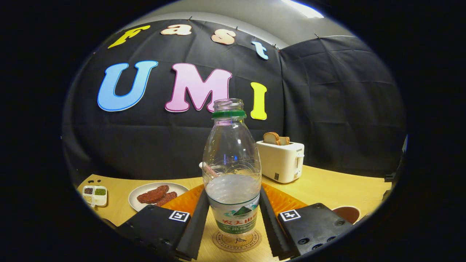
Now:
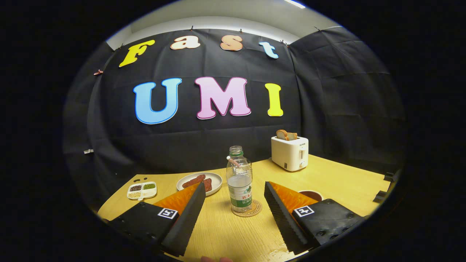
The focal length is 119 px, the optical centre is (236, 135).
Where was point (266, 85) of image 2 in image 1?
[252, 84]
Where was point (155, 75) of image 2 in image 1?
[132, 57]
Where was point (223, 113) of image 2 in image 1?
[199, 108]
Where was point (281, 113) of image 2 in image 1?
[264, 117]
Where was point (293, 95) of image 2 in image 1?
[278, 99]
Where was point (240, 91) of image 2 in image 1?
[222, 85]
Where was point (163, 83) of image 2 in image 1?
[136, 64]
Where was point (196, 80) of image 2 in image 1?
[174, 66]
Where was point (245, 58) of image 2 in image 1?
[235, 53]
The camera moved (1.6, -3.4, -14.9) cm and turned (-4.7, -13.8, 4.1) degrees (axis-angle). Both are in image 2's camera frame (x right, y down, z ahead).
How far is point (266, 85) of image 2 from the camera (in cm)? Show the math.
In image 1: (252, 84)
Lens distortion: too large to triangulate
Depth ≈ 79.0 cm
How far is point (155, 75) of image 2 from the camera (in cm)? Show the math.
In image 1: (132, 57)
Lens distortion: too large to triangulate
Depth ≈ 50.8 cm
